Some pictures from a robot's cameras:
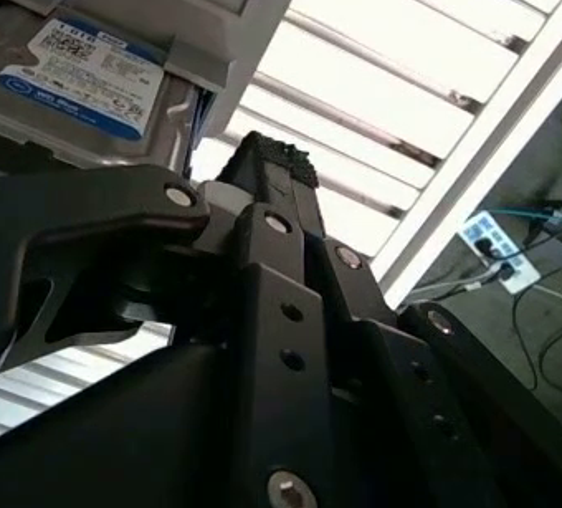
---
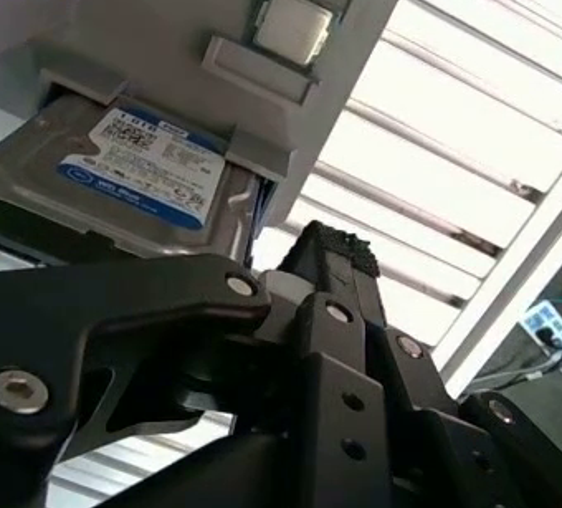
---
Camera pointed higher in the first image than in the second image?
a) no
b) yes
a)

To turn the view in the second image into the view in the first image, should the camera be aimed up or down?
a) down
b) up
a)

